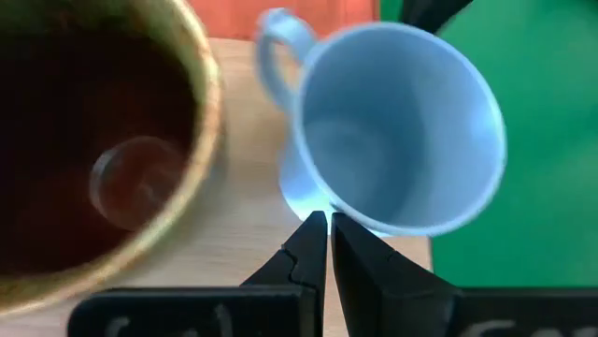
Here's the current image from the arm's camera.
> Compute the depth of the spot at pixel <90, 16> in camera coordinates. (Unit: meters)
0.112 m
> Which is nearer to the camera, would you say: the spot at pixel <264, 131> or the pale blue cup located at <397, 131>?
The pale blue cup located at <397, 131>
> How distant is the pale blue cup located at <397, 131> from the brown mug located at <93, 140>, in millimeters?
174 mm
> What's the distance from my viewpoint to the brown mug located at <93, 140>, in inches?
6.8 in
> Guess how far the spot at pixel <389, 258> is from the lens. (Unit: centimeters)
6.9 cm
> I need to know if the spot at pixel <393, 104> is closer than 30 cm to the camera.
Yes
